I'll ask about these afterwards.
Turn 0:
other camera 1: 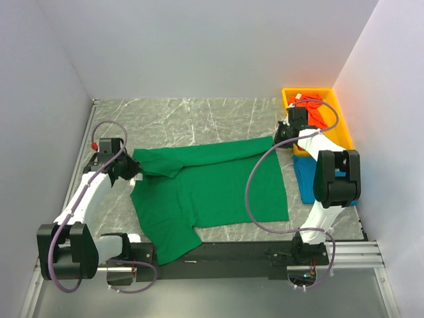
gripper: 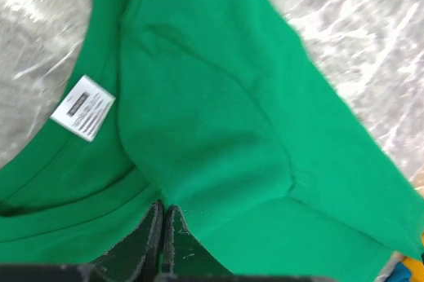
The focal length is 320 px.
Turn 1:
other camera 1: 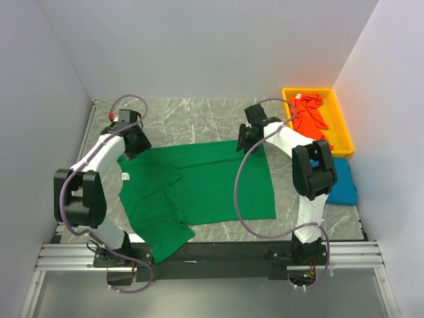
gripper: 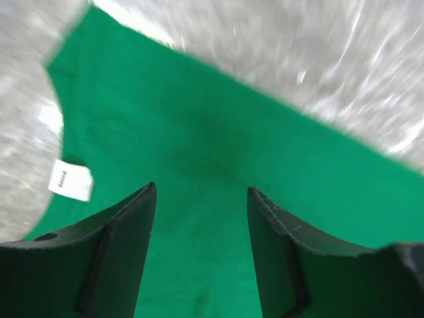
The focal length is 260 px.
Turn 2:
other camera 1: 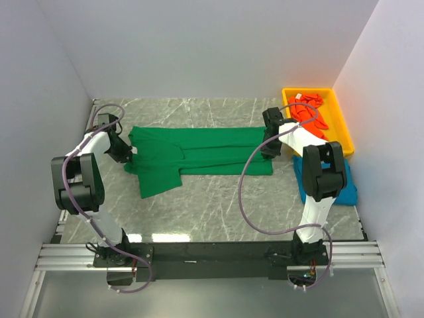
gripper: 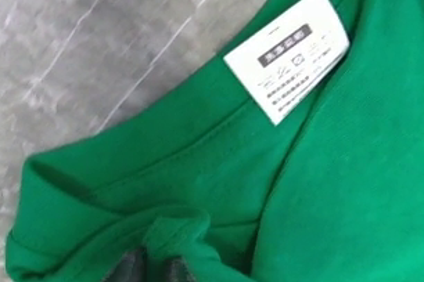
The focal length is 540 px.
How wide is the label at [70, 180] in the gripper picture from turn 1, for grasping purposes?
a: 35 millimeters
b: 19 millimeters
a
